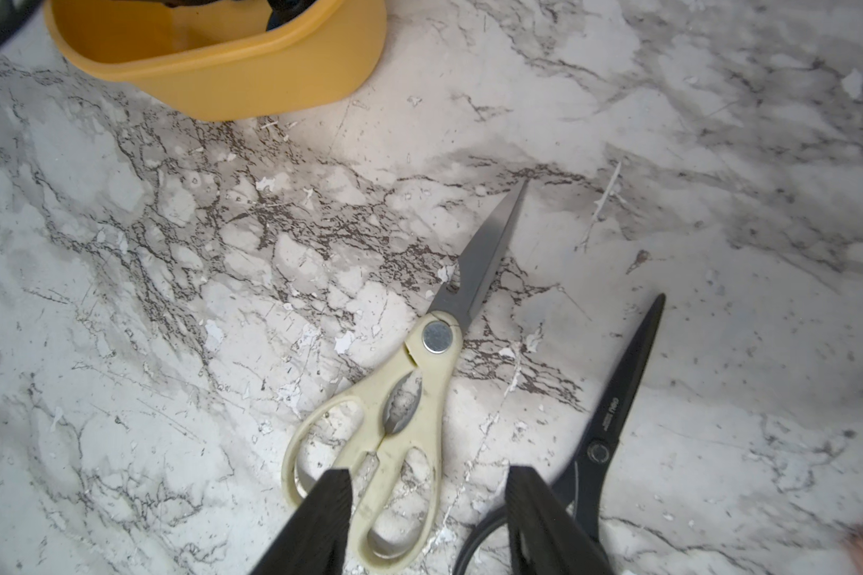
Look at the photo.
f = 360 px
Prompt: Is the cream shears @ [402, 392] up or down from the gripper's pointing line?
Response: down

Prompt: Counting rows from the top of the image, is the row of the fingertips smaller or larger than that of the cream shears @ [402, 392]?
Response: larger

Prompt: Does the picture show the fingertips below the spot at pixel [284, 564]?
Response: no

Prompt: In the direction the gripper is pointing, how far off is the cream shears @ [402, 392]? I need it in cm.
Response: 7.9

